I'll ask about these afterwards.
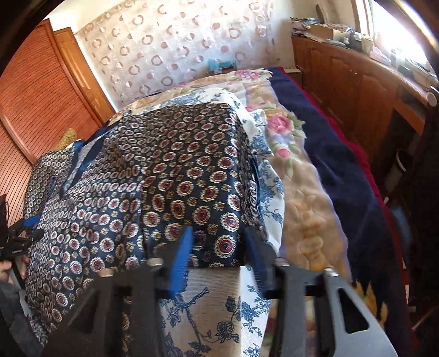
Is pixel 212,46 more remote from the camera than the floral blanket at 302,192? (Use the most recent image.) yes
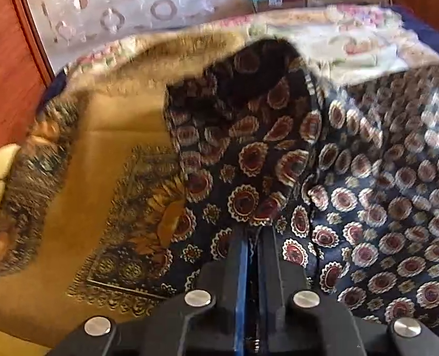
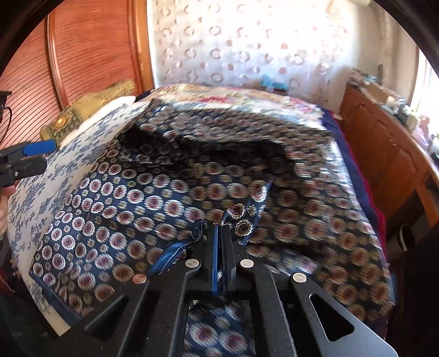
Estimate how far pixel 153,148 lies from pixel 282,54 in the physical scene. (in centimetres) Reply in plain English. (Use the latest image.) Somewhere around 200.7 cm.
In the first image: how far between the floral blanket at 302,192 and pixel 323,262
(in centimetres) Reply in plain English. 17.8 cm or so.
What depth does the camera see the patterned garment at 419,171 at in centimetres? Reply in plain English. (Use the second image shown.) Depth: 21.0 cm.
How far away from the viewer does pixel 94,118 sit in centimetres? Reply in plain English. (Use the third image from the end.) Estimated at 107.7 cm.
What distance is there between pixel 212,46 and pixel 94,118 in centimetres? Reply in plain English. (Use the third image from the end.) Roughly 141.3 cm.
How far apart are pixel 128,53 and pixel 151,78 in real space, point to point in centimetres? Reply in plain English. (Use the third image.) That's roughly 112.3 cm.
